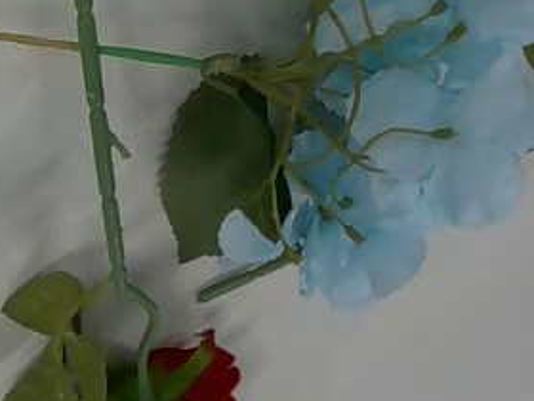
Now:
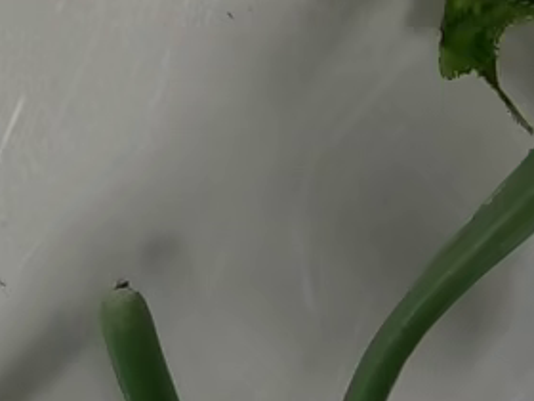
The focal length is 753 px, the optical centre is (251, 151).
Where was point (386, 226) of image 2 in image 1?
out of view
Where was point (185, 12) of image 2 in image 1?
out of view
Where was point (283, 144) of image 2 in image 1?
out of view
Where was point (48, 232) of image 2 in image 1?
out of view
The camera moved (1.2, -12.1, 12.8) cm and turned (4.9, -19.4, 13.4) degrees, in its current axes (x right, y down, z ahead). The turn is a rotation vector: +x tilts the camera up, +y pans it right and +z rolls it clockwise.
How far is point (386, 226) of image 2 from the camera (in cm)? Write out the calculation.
Match in image 1: out of view, so can't triangulate
Depth ≈ 10.6 cm
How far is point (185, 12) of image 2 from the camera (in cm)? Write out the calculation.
Match in image 1: out of view, so can't triangulate
Depth ≈ 8.8 cm
